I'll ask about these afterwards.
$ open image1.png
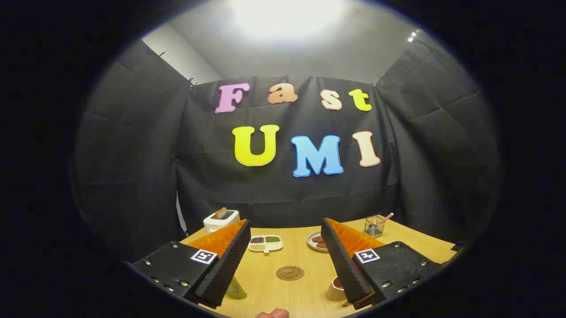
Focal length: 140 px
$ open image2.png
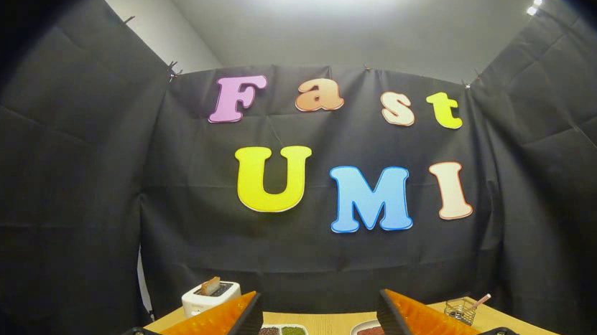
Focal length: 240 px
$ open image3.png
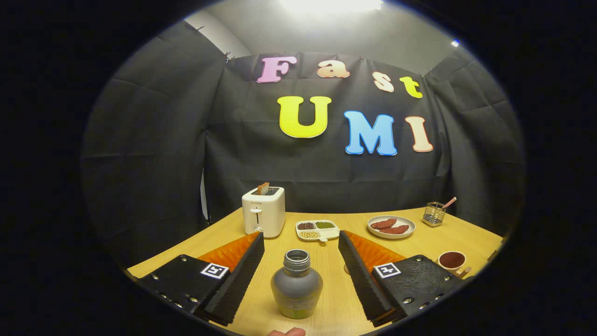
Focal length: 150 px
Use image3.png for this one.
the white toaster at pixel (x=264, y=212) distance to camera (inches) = 16.7
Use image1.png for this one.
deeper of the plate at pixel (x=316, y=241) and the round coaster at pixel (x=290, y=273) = plate
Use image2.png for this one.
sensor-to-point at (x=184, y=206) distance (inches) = 33.1
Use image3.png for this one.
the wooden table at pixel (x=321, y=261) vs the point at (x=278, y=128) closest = wooden table at pixel (x=321, y=261)
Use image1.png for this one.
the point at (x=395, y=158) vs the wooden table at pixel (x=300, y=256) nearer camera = wooden table at pixel (x=300, y=256)
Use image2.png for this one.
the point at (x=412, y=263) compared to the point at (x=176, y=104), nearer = point at (x=412, y=263)
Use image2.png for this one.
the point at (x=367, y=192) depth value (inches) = 33.3
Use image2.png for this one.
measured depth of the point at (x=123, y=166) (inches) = 30.4
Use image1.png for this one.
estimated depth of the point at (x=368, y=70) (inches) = 50.9
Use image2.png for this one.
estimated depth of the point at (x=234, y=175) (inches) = 34.6
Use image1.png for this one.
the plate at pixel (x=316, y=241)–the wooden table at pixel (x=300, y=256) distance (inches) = 4.6
